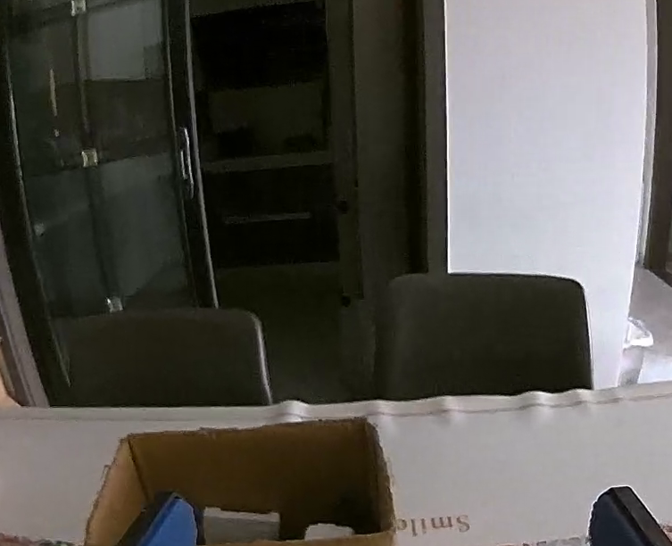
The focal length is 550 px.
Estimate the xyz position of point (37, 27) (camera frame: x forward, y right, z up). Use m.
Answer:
(1.497, -0.994, 0.836)

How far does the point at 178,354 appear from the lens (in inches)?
33.34

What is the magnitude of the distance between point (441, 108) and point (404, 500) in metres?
1.127

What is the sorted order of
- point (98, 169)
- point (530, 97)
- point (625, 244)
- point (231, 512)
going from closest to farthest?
point (231, 512) → point (530, 97) → point (625, 244) → point (98, 169)

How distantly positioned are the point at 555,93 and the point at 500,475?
3.842 feet

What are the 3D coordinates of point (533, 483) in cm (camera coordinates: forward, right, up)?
(57.4, 22.7, -24.1)

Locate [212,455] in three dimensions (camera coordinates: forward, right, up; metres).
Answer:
(0.476, -0.115, -0.164)

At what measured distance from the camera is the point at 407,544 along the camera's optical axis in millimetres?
506

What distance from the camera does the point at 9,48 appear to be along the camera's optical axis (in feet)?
4.975

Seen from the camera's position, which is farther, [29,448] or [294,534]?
[29,448]

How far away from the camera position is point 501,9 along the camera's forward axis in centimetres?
133.2

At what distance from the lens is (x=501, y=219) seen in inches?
59.91

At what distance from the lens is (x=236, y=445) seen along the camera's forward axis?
1.553 ft

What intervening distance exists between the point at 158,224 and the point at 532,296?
1214 mm

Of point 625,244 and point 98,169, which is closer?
point 625,244

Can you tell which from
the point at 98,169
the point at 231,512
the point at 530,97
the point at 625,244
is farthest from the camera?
the point at 98,169

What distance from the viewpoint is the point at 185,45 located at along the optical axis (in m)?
1.500

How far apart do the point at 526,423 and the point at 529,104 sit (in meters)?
1.027

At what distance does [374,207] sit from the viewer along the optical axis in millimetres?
1768

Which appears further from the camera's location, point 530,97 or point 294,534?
point 530,97

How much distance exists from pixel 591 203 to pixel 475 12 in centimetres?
64.8

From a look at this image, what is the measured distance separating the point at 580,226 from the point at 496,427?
1.035 meters

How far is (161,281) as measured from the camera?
5.765 ft
